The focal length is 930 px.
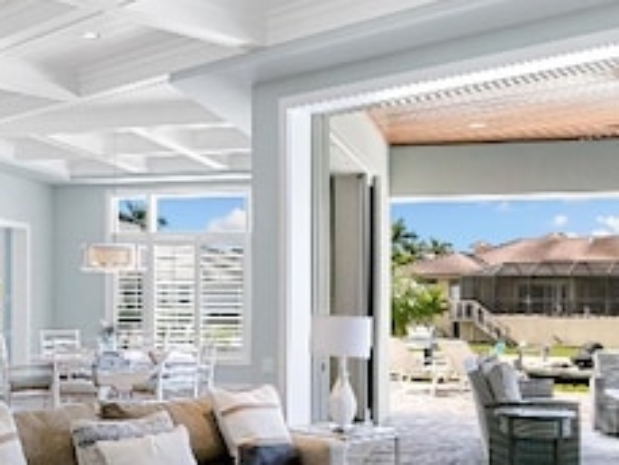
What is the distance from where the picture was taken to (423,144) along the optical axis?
11.6m

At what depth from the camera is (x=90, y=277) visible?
1214 cm

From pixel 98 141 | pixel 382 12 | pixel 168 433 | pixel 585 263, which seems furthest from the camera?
pixel 585 263

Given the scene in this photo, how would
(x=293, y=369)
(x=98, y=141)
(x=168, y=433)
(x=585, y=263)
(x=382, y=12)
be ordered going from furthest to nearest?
1. (x=585, y=263)
2. (x=98, y=141)
3. (x=293, y=369)
4. (x=382, y=12)
5. (x=168, y=433)

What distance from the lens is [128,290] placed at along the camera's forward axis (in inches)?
475

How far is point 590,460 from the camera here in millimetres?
7832

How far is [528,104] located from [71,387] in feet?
16.4

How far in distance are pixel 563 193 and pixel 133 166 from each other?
508cm

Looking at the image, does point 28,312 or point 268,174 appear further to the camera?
point 28,312

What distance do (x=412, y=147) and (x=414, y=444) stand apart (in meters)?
4.35

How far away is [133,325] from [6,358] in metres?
1.66

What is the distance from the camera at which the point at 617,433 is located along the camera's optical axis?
9.19 m

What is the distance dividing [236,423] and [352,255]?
5141 millimetres

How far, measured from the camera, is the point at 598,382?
914 cm

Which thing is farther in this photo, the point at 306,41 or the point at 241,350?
the point at 241,350

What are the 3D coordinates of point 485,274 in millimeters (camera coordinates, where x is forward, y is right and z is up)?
(13254, 2437, -613)

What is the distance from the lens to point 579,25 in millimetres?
5225

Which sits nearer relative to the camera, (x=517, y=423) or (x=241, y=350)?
(x=517, y=423)

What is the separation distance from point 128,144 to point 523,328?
6.27 metres

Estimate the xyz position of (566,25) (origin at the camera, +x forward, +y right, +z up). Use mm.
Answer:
(5281, 1388, 1117)

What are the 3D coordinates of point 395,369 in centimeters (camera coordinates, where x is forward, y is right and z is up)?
(1351, 123, -200)

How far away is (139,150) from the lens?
10.7m

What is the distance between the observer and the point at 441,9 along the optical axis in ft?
17.1
